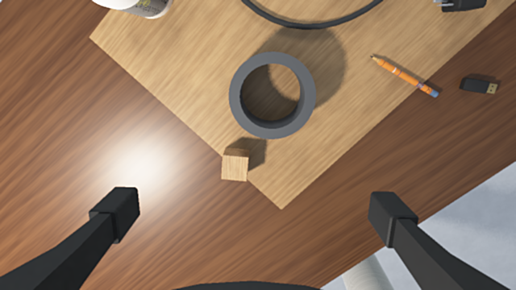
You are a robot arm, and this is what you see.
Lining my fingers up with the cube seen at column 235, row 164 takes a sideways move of 0.028 m left.
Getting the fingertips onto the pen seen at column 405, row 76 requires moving 0.188 m right, 0.026 m up and 0.297 m forward.
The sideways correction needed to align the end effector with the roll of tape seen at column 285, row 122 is 0.035 m right.
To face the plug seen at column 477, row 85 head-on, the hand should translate 0.279 m right and 0.015 m up.
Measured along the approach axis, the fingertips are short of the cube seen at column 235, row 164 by 0.275 m.
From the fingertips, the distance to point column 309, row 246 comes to 0.394 m.
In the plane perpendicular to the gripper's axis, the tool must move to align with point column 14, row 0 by 0.295 m left and 0.116 m up.
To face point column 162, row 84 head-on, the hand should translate 0.123 m left and 0.015 m up.
